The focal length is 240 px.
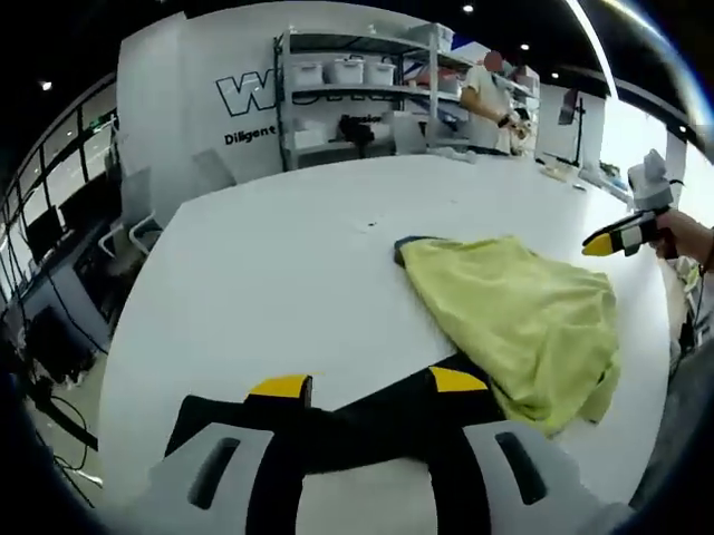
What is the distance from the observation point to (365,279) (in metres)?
0.294

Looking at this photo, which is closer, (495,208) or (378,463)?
(378,463)

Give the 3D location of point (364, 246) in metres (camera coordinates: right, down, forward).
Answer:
(0.002, -0.031, 0.356)

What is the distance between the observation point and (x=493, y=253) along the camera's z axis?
0.932 feet

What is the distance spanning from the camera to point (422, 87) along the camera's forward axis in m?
2.088

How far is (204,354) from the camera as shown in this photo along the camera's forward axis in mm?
198

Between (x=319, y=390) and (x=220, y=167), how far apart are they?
1883 millimetres

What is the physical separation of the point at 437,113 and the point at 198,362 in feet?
11.965

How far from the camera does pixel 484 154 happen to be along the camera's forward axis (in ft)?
4.091

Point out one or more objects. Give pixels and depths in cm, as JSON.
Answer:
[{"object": "white table", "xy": [268, 258], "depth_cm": 34.2}, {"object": "black sleeve", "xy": [368, 429], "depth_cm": 14.1}, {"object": "yellow garment", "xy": [513, 318], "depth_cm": 19.4}]

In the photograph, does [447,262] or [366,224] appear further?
[366,224]

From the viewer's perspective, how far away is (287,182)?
2.298 ft

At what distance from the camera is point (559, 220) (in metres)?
0.448

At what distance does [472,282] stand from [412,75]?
325.4 centimetres

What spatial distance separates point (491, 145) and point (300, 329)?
164.3cm

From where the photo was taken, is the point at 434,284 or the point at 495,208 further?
the point at 495,208

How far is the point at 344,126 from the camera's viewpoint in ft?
6.540

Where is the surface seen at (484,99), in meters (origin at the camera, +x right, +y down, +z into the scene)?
(0.788, -1.083, 1.091)
